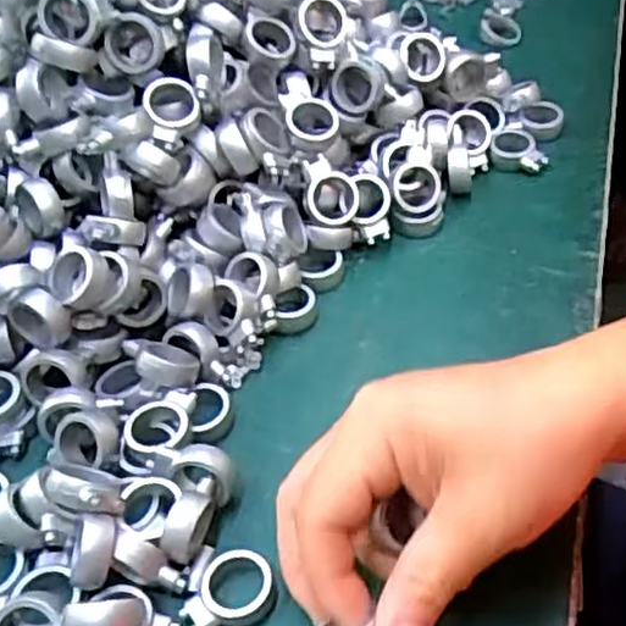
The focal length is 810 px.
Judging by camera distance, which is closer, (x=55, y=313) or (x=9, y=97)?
(x=55, y=313)

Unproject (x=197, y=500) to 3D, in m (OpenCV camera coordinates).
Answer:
(-0.042, 0.070, 0.301)

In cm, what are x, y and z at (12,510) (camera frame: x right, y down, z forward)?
(-10.9, 7.3, 30.3)

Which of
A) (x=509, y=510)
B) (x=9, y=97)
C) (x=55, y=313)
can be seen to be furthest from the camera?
(x=9, y=97)

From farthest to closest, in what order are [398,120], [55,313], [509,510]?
[398,120]
[55,313]
[509,510]

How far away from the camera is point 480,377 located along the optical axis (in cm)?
25.3

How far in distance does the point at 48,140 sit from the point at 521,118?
25.4 cm

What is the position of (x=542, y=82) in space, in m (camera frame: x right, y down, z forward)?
(0.141, -0.140, 0.496)

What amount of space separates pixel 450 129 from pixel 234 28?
0.401 feet

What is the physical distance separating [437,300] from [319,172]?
84 mm

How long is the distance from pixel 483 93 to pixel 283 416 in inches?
9.05

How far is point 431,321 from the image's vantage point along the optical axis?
379 millimetres

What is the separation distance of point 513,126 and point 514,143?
0.55 inches

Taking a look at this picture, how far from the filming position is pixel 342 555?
24.8cm

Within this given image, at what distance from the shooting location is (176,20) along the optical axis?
1.376 ft

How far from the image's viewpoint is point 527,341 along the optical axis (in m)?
0.364

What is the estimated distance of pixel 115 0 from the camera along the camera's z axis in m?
0.383

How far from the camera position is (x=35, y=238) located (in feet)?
1.260

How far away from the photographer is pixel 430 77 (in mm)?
441

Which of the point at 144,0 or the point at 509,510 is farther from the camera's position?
the point at 144,0

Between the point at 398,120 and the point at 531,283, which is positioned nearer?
the point at 531,283

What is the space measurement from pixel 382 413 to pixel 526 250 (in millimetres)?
190

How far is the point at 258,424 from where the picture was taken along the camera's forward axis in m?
0.347
